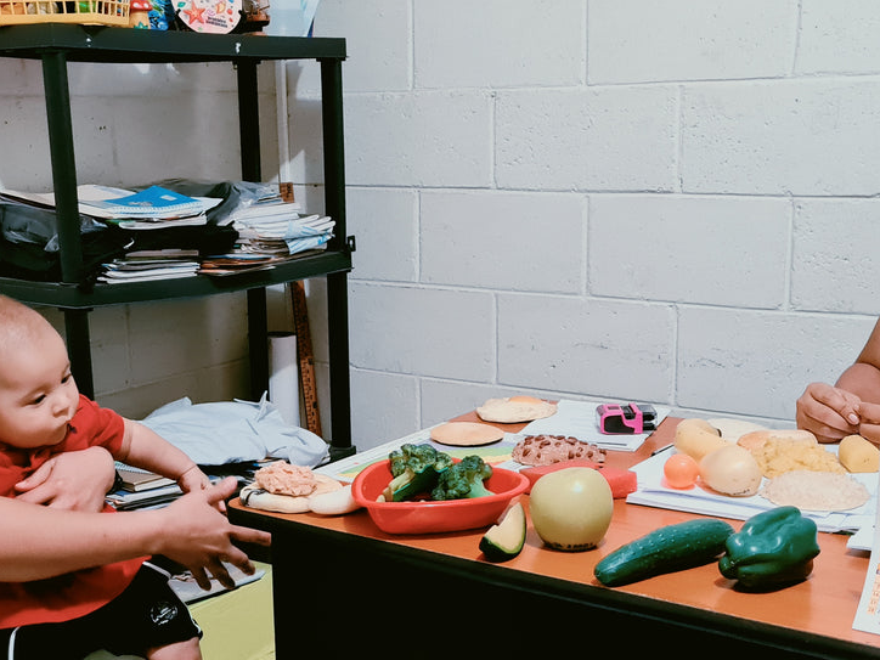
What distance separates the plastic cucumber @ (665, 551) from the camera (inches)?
It's 58 in away.
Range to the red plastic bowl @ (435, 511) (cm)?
The camera is 158 cm from the red plastic bowl @ (435, 511).
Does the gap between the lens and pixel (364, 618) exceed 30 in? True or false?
true
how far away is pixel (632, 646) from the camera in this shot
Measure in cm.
Approximately 147 cm.
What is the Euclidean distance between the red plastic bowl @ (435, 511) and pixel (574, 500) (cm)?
I get 15 cm.
